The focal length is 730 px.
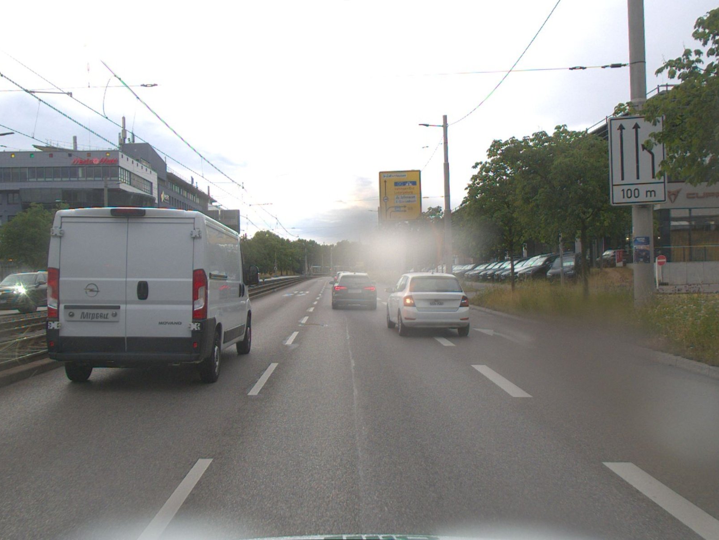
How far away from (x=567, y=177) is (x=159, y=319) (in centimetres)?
1433

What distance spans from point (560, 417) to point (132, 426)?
4385 millimetres

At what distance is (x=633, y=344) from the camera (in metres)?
13.9

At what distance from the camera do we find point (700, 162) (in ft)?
39.2

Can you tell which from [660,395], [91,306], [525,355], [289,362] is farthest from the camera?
[525,355]

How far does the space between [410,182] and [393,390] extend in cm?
4819

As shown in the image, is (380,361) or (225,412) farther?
(380,361)

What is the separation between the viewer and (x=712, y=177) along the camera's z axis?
12752 mm

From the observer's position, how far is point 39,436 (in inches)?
262

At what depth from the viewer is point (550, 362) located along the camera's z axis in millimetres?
12238

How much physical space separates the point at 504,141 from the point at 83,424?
16.3m

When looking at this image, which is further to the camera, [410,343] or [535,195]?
[535,195]

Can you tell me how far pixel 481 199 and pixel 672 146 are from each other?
57.3ft

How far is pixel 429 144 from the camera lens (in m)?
56.1

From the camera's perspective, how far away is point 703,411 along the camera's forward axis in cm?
795

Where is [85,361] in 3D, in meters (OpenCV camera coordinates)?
(-3.16, 1.00, 8.29)

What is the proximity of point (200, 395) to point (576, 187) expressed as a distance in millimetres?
13968

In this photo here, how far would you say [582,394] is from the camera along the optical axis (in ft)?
29.7

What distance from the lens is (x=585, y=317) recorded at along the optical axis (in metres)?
17.0

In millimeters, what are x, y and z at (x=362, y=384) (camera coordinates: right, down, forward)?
(44, 1475, 9795)

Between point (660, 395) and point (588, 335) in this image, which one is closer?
point (660, 395)

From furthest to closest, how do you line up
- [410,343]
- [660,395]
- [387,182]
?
[387,182]
[410,343]
[660,395]

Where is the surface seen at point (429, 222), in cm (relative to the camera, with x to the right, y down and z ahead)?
(504, -323, 5204)
